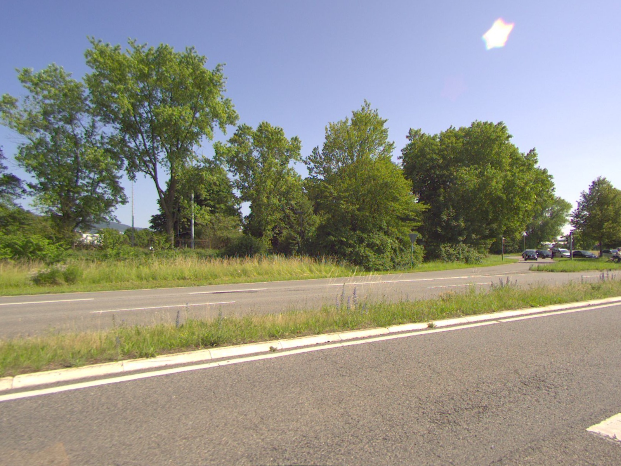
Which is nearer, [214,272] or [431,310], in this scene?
[431,310]

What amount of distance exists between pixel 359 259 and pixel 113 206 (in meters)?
21.5

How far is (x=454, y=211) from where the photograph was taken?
135 feet

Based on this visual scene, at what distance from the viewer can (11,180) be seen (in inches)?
1028

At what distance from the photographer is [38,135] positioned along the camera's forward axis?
27342 mm

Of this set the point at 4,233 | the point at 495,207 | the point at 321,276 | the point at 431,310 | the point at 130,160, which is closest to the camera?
the point at 431,310

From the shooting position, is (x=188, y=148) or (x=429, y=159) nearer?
(x=188, y=148)

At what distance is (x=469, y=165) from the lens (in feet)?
136

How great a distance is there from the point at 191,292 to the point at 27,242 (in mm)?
16898

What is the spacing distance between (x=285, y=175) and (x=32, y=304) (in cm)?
2835

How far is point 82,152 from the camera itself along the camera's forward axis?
26298 mm

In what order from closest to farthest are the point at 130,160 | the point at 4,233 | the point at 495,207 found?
the point at 4,233
the point at 130,160
the point at 495,207

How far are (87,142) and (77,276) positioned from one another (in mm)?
16465

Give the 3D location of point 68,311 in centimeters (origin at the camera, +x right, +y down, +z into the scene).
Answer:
(-570, 178, 881)

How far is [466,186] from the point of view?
4174 centimetres

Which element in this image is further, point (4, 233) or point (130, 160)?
point (130, 160)

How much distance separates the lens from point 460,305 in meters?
7.99

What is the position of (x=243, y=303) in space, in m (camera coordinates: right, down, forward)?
(-1.77, 1.77, 9.94)

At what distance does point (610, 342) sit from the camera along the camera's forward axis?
5943 millimetres

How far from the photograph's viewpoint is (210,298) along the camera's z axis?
11251 mm

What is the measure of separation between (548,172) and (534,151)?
8.66 metres

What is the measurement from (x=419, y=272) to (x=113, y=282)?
57.2ft

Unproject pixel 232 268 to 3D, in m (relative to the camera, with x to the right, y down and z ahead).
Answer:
(-4.24, 1.88, 20.65)
